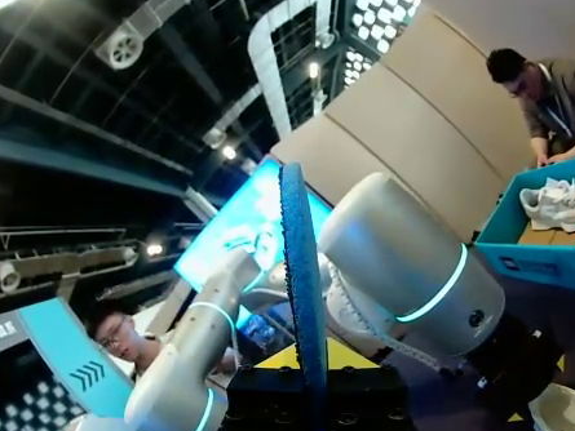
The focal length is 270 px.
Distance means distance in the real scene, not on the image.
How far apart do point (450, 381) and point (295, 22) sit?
20.748 ft

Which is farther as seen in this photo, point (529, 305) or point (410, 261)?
point (529, 305)

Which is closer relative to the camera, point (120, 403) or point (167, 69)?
point (120, 403)

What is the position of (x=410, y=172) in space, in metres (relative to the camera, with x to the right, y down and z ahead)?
(1.037, -0.388, 2.146)

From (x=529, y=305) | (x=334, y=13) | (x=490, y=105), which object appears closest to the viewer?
(x=529, y=305)

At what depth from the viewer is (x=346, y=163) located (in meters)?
2.100

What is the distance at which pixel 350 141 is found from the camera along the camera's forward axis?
7.148 feet

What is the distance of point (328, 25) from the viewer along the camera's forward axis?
520.1cm

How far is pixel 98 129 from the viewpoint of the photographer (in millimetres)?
4033

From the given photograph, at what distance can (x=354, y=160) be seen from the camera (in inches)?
83.46

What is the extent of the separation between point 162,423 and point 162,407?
2.4cm

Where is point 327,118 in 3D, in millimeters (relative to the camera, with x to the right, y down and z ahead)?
(325, -841, 2217)

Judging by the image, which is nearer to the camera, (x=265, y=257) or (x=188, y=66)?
(x=265, y=257)

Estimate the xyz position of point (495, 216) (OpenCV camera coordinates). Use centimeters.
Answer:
(60.2, -1.2, 62.7)

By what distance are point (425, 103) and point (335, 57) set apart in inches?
190.83

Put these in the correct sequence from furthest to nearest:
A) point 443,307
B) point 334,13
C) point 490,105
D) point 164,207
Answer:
1. point 164,207
2. point 334,13
3. point 490,105
4. point 443,307

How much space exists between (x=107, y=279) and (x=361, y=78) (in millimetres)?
6973

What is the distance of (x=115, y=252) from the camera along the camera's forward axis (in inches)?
224.43

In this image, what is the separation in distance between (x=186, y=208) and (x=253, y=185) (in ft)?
18.488

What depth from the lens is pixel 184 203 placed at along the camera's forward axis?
22.237ft

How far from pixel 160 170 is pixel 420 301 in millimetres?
6704

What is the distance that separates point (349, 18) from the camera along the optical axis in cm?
500.3

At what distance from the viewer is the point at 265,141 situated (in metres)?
7.422
